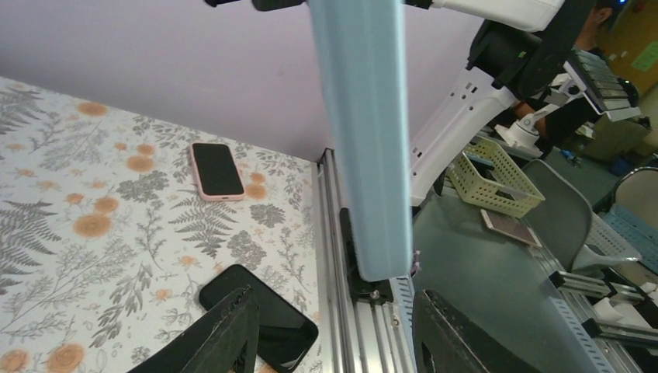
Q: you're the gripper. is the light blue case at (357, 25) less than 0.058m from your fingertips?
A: Nope
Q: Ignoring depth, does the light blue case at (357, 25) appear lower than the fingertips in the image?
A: Nope
